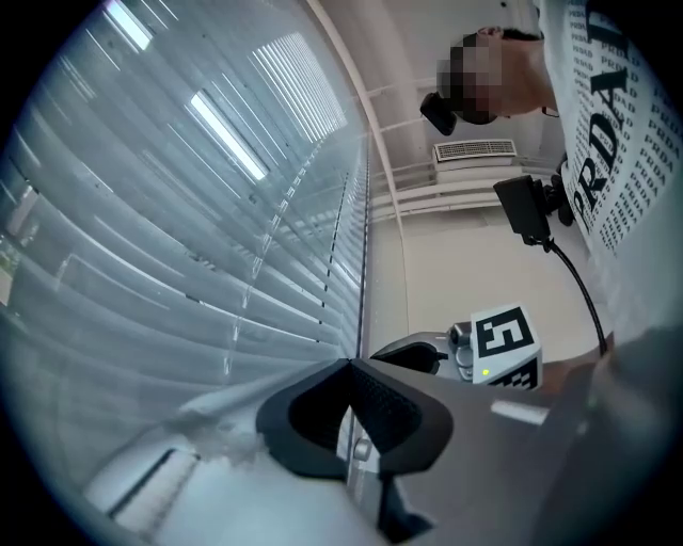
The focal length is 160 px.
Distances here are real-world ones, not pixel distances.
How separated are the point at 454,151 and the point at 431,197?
0.498 m

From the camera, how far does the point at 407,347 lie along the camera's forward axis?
199 mm

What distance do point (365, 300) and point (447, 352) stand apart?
13.6cm

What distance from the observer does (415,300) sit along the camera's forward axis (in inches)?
54.44

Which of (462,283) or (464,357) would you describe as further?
(462,283)

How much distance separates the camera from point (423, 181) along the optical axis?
1.620 metres

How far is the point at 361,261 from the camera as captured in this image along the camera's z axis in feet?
0.880

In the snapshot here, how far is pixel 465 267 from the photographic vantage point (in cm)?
133.4

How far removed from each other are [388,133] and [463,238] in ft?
4.360

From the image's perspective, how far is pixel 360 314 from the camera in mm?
235

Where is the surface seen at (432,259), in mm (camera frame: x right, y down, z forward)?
(904, -141, 1504)

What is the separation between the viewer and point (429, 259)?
1518 millimetres

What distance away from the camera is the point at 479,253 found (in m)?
1.329

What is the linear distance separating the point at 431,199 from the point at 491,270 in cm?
90.7

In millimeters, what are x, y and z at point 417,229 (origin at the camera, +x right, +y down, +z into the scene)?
(867, -511, 1743)

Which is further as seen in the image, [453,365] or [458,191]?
[458,191]

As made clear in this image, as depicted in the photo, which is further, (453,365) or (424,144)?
(424,144)
